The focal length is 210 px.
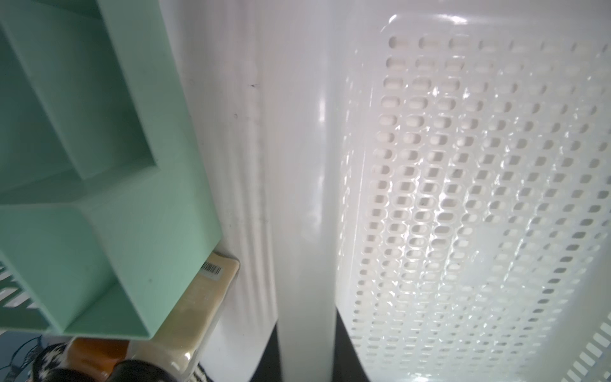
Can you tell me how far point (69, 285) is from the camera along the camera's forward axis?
0.13 m

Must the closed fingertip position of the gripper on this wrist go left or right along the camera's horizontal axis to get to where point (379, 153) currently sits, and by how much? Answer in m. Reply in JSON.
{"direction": "right", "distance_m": 0.049}

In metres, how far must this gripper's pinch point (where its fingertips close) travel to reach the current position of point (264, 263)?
0.12

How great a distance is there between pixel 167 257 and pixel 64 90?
0.10 metres

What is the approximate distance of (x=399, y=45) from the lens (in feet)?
0.39

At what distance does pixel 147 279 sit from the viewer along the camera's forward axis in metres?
0.12

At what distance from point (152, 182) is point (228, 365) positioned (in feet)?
0.93

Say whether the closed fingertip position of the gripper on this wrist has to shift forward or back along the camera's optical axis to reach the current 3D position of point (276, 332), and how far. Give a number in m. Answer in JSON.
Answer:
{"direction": "back", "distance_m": 0.023}

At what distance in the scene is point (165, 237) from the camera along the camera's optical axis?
0.429 ft

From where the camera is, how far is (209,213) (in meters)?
0.18

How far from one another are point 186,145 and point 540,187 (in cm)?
24.6

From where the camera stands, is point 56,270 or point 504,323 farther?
point 504,323

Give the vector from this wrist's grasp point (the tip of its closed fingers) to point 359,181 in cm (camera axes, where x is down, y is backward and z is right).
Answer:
(-5.6, -5.8, 3.8)

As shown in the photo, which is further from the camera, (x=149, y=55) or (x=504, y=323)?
(x=504, y=323)

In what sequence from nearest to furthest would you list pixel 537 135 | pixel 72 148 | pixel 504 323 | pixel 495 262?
pixel 72 148
pixel 537 135
pixel 495 262
pixel 504 323

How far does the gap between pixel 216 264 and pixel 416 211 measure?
170 millimetres

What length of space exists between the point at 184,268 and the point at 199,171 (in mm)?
66

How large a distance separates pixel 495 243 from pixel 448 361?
0.15 metres

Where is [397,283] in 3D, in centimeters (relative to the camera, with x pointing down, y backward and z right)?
(7.7, -18.9, 8.1)

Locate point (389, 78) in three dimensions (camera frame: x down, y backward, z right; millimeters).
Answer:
(-61, -126, 49)

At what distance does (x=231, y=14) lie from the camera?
13.2 centimetres

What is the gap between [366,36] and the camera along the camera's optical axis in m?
0.12

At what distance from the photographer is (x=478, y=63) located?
12.0cm

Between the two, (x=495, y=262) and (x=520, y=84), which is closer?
(x=520, y=84)

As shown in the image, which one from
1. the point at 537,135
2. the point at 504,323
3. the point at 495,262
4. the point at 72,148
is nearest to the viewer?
the point at 72,148

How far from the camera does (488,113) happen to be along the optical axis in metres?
0.13

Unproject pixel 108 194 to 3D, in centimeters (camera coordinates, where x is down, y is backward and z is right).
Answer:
(0.2, -9.9, -9.2)
